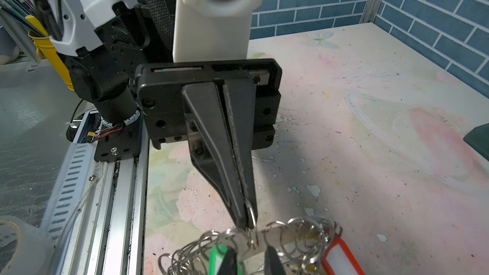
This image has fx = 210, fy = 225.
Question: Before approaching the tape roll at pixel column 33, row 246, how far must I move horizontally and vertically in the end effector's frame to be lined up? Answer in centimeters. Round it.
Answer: Move 25 cm left and 13 cm down.

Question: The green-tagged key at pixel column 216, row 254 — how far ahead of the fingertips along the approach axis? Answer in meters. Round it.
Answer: Around 0.01 m forward.

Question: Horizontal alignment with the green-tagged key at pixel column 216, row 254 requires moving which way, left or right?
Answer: Hmm, left.

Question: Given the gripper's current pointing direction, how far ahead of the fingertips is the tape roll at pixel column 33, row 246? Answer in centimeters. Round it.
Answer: 11 cm from the fingertips.

